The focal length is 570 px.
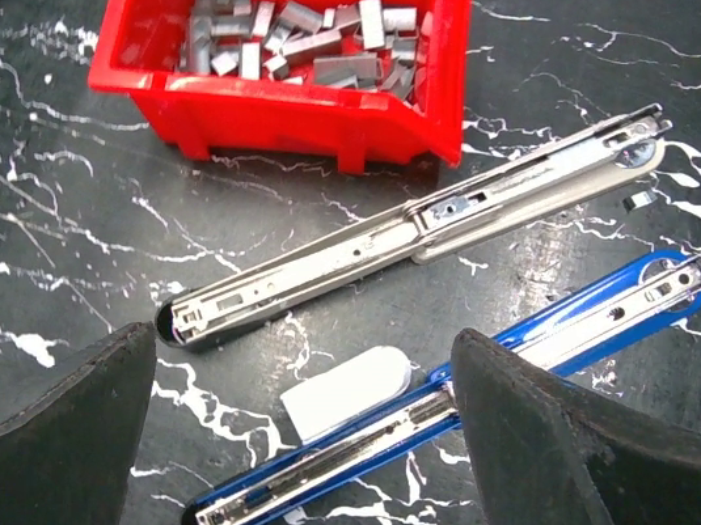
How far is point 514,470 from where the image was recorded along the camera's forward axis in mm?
106

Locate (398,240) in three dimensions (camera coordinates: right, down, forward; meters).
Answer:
(0.024, -0.011, 0.297)

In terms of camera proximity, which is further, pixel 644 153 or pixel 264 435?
pixel 644 153

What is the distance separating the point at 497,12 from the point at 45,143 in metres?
0.286

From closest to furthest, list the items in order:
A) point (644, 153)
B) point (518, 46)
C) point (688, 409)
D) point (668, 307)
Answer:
point (668, 307) → point (688, 409) → point (644, 153) → point (518, 46)

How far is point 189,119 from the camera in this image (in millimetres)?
284

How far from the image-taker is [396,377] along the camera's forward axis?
9.86 inches

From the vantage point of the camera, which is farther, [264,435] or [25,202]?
[25,202]

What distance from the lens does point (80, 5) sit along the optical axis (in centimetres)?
35.5

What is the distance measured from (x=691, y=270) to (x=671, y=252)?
0.033 meters

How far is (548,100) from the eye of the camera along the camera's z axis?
0.337 metres

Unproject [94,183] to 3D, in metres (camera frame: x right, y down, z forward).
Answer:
(-0.151, -0.046, 0.325)

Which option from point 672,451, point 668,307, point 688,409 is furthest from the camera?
point 688,409

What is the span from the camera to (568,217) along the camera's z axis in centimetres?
31.9

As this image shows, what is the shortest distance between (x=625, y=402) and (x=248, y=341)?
0.645 ft

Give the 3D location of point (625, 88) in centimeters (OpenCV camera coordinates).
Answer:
(15.8, -10.0, 33.8)

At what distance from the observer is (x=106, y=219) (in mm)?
319

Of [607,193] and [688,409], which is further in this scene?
[607,193]

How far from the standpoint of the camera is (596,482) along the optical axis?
7.7cm

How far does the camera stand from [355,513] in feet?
0.922

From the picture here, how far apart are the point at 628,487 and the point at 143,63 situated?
29.0 centimetres

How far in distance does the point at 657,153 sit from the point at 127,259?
11.78 inches

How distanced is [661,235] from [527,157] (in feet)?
0.287
